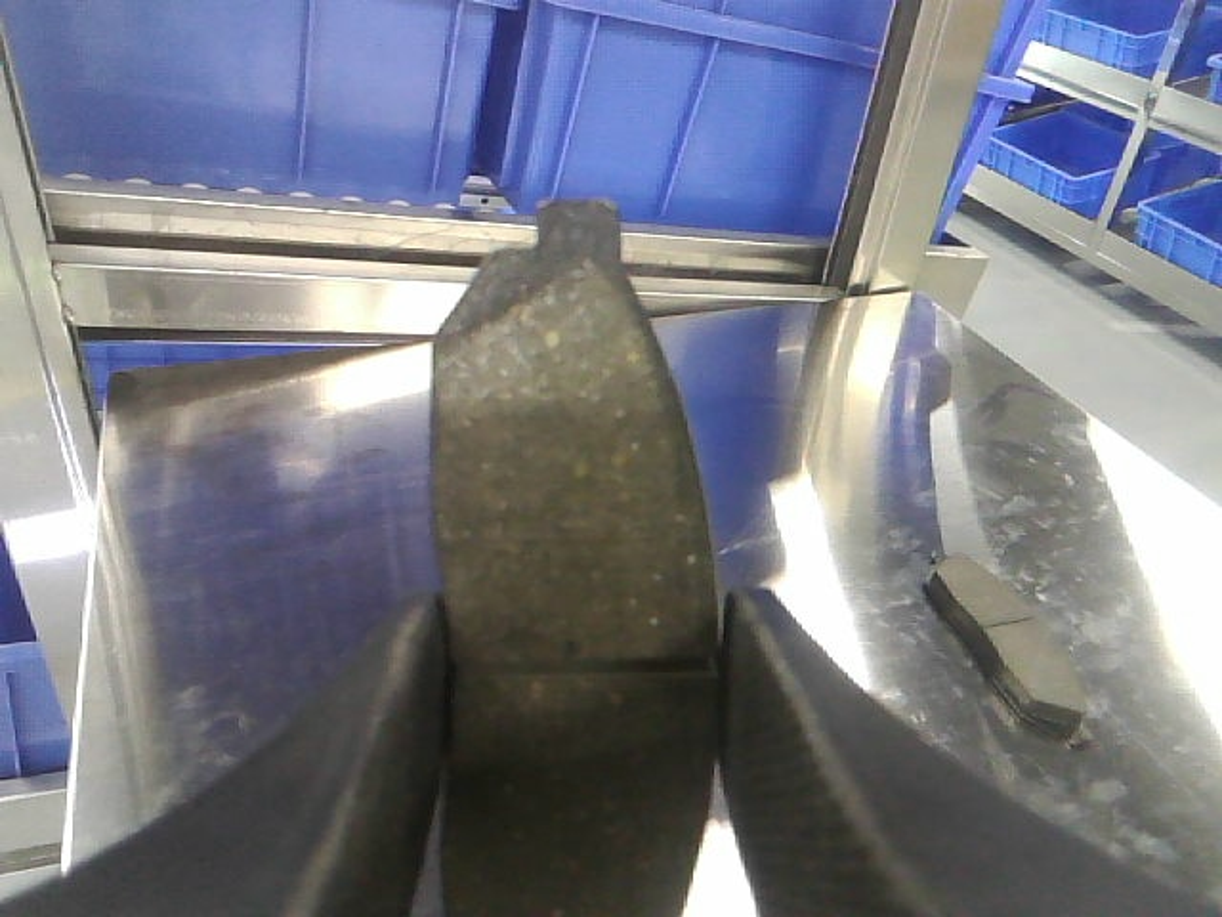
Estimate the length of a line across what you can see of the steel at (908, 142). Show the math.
Actual size ~ 7.5 cm
Edges: (866, 130), (956, 156)
Size in pixels = sqrt((956 - 866)**2 + (156 - 130)**2) = 94 px
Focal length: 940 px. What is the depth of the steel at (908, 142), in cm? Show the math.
Distance from the camera = focal length * actual size / size in pixels = 940 * 7.5 / 94 = 75.0 cm
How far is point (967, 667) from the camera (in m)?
0.444
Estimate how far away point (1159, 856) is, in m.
0.372
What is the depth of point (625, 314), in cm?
10.8
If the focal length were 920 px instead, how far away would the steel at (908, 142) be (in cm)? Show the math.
Distance from the camera = focal length * actual size / size in pixels = 920 * 7.5 / 94 = 73.4 cm
